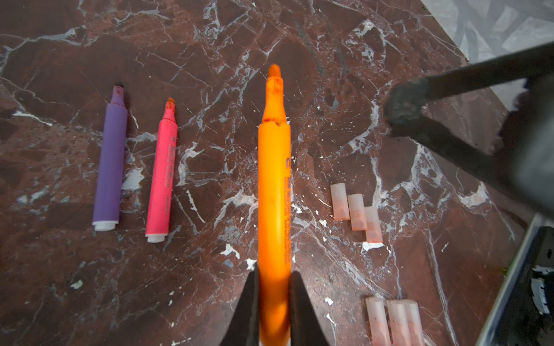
With depth measured from the camera, does `depth(the purple pen at pixel (x=112, y=154)) < depth(the orange pen at pixel (x=274, y=131))` hold?
Options: no | yes
no
Seen by the camera, which item is not farther left, the purple pen at pixel (x=112, y=154) or the orange pen at pixel (x=274, y=131)?
Options: the orange pen | the purple pen
the orange pen
In standard image pixel coordinates, would the check x(the purple pen at pixel (x=112, y=154)) < x(the orange pen at pixel (x=274, y=131)) pass?
Options: no | yes
yes
Which side should I shove the large red-pink pen at pixel (x=164, y=161) from, right or left, so it slides out of the frame across the more distant side edge?
Options: right | left
left
For a vector drawn from the large red-pink pen at pixel (x=164, y=161) to the pale pink pen cap at pixel (x=341, y=214) in image coordinates, does its horizontal component point right or left?
Options: right | left
right
In a depth map coloured red for near and blue for far, would the orange pen at pixel (x=274, y=131) be redder than the pale pink pen cap at pixel (x=341, y=214)?
Options: no | yes
yes
